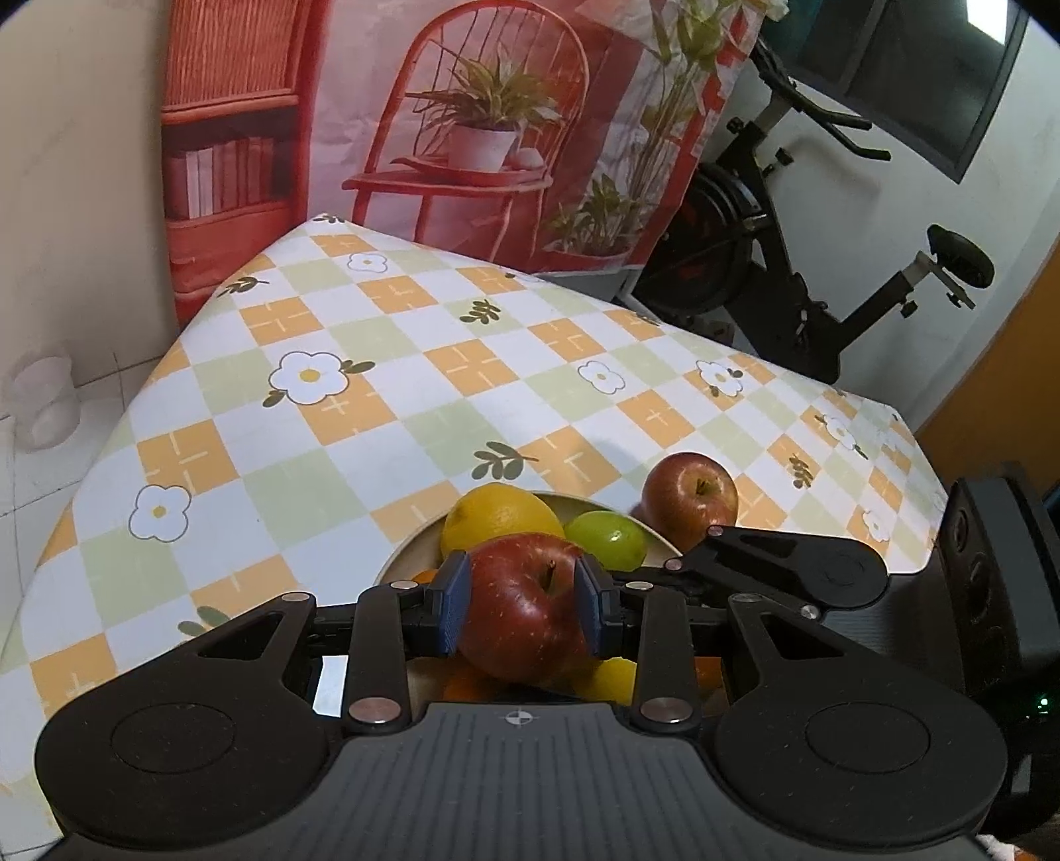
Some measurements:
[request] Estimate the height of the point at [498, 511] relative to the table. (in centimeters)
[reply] 5.6cm
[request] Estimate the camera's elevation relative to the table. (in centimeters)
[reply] 23.3cm
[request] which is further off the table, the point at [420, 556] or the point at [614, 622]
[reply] the point at [614, 622]
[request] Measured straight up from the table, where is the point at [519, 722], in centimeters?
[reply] 16.8cm
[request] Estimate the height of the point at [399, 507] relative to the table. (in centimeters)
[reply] 0.0cm
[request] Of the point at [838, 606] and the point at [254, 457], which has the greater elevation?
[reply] the point at [838, 606]
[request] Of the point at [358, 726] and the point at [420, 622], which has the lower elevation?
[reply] the point at [420, 622]
